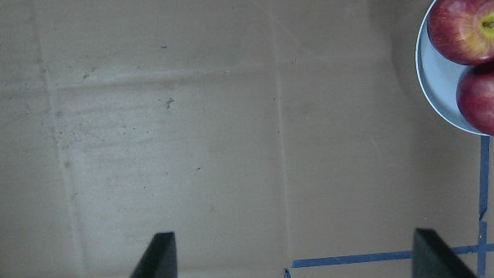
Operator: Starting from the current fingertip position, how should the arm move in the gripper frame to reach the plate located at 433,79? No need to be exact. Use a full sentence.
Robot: For the tool tip to get to the plate located at 433,79, move it 170 millimetres to the right, 53 millimetres up and 269 millimetres forward.
